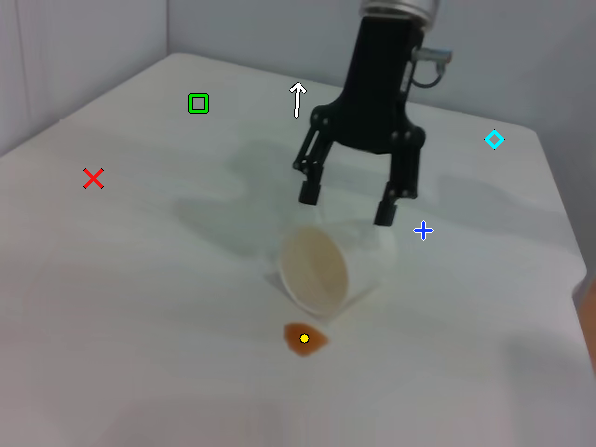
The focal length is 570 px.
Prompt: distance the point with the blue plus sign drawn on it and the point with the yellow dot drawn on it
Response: 8.6 inches

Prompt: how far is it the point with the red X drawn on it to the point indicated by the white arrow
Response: 17.2 inches

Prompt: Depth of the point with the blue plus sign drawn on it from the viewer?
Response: 22.9 inches

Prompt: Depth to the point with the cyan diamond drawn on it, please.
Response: 32.9 inches

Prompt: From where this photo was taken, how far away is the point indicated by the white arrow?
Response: 35.7 inches

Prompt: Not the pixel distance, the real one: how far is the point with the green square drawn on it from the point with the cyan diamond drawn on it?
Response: 16.8 inches

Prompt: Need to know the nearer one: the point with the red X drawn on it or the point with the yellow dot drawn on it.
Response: the point with the yellow dot drawn on it

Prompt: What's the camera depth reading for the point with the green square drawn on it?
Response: 30.4 inches

